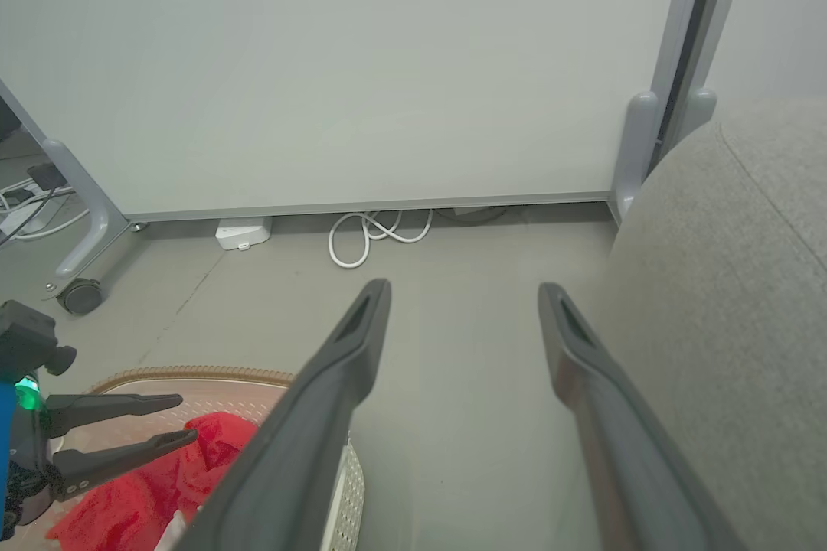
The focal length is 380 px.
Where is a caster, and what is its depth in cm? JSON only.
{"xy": [80, 299], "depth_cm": 62.8}
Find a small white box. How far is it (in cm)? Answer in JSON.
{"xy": [243, 232], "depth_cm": 72.1}
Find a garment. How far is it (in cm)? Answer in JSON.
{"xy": [120, 517], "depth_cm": 32.6}
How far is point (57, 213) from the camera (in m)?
0.906
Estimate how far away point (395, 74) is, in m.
0.509
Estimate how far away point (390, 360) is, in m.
0.532
